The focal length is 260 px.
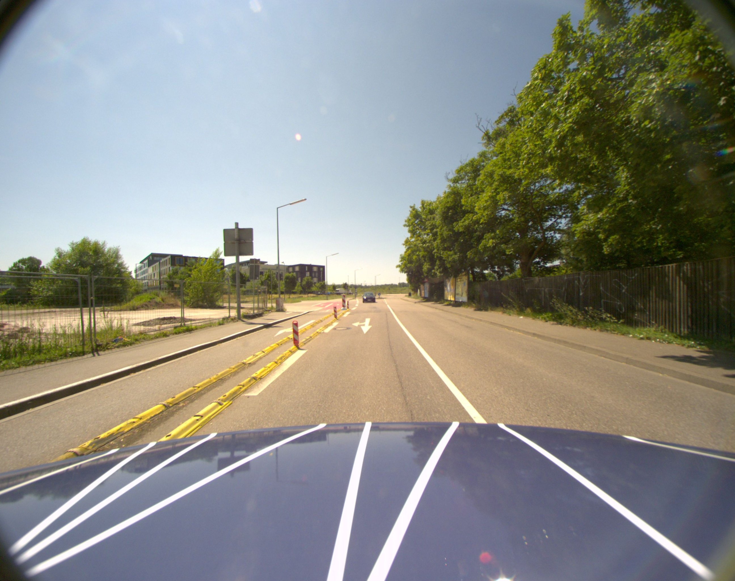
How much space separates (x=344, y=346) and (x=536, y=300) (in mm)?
10006

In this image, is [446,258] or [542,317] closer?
[542,317]

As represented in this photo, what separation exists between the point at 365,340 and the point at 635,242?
25.6 ft

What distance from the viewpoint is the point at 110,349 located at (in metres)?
7.17

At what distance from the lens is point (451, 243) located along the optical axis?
63.3 feet

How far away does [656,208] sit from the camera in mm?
5223

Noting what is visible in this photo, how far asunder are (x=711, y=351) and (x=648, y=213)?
3290mm

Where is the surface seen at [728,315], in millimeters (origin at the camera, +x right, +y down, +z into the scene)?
(7915, 478, 5688)

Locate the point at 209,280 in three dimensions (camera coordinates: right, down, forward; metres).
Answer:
(-16.74, -1.34, 27.06)

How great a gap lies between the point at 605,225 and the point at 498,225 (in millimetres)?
8028

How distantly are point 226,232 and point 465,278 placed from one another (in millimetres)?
18119

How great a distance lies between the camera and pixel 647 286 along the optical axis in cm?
737

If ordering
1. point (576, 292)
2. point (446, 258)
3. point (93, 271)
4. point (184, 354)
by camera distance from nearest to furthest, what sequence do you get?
point (184, 354) → point (576, 292) → point (446, 258) → point (93, 271)

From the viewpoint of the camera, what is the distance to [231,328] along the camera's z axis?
1178cm

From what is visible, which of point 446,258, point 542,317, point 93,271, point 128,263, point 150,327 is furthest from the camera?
point 128,263

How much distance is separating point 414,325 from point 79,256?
143ft

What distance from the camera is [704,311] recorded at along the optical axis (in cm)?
610

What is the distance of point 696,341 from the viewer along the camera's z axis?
20.6 ft

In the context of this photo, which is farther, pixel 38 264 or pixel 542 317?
pixel 38 264

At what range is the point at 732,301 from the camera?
561 cm

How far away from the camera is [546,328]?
1000 centimetres

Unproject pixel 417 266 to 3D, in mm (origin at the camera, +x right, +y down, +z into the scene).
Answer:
(6139, -3326, 32380)

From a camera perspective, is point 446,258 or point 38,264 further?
point 38,264
